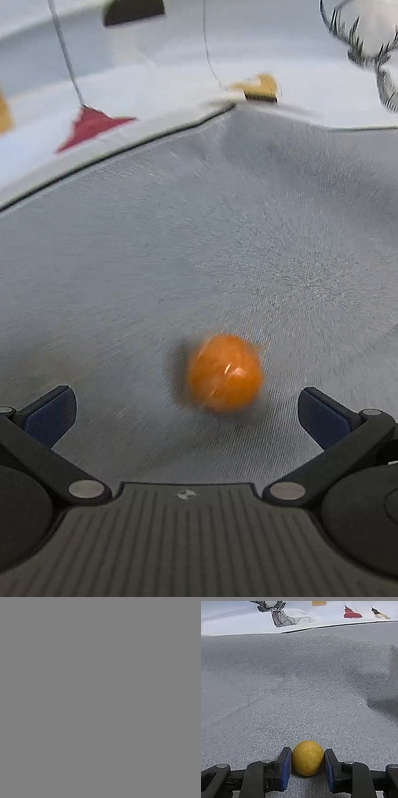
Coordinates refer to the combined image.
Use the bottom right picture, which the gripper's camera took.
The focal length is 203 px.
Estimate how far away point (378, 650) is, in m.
0.228
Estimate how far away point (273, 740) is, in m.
0.169
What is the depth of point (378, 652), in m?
0.228
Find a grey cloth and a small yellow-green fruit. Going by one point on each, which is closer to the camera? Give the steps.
Grey cloth: pixel (337, 692), depth ~ 22.9 cm
Small yellow-green fruit: pixel (308, 761), depth ~ 12.8 cm
Depths: 12.8 < 22.9
Closer to the camera: small yellow-green fruit
